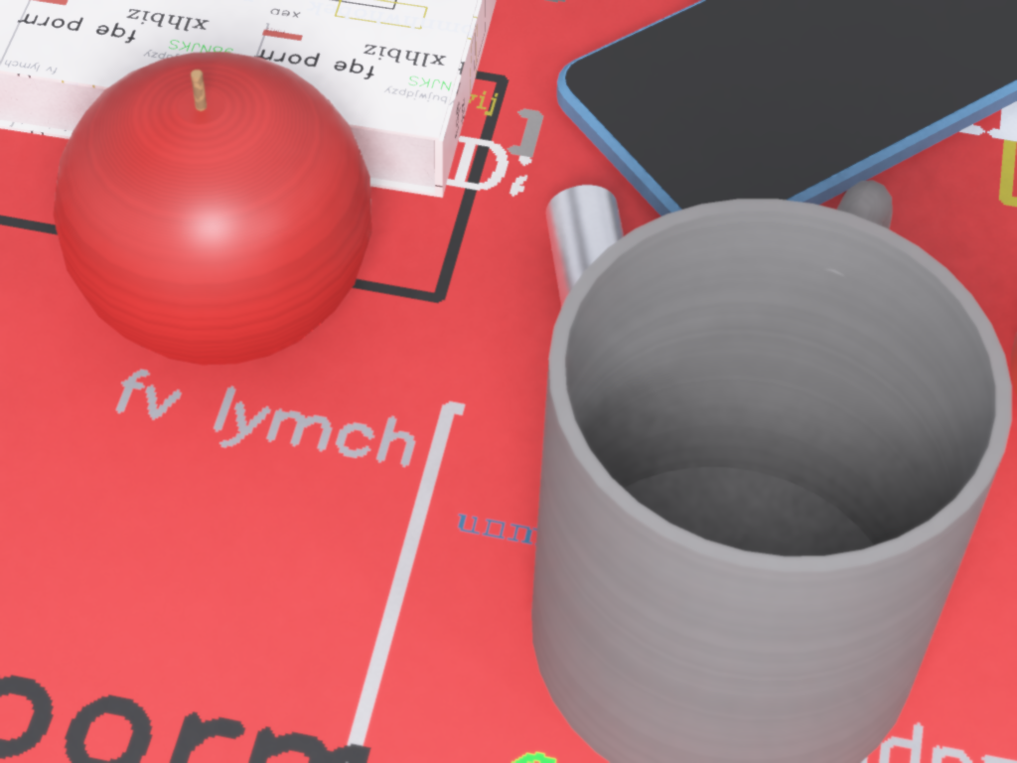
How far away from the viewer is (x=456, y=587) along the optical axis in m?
0.46

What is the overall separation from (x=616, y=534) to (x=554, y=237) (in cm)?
15.2

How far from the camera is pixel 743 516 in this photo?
1.546 feet

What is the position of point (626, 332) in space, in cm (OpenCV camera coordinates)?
(2.4, -1.0, 42.2)

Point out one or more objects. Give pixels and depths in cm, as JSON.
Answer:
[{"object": "mug", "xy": [765, 446], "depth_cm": 47.0}]

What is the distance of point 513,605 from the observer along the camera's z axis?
460 mm

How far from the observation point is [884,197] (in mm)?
430

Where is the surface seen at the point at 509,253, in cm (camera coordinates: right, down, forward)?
(0.0, -3.3, 52.1)

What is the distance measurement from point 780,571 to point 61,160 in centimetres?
20.7

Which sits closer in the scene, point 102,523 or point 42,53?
point 102,523

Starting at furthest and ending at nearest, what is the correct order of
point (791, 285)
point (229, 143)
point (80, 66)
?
point (80, 66), point (229, 143), point (791, 285)

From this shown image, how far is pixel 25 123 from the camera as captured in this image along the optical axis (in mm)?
542

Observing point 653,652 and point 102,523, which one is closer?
point 653,652

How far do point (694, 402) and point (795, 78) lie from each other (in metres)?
0.13

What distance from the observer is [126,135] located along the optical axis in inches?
17.86

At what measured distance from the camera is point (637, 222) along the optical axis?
52.9 centimetres

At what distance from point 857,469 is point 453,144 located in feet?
0.48

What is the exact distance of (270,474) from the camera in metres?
0.48
